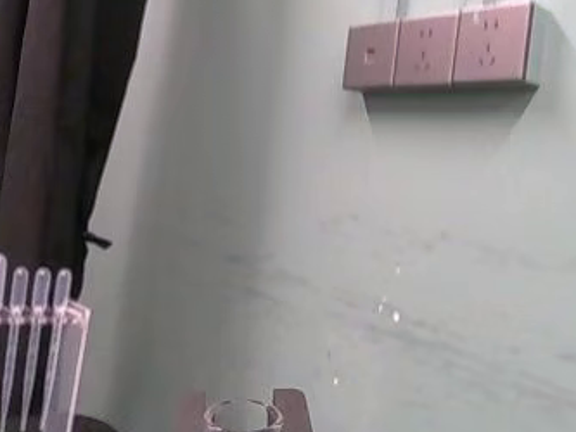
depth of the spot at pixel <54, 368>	67.0cm
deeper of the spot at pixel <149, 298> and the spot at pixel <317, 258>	the spot at pixel <149, 298>
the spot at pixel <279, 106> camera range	112.8cm
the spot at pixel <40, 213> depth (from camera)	97.2cm
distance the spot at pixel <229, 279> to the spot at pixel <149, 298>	25.3cm
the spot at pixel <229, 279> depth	117.3cm
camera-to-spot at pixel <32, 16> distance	100.8cm
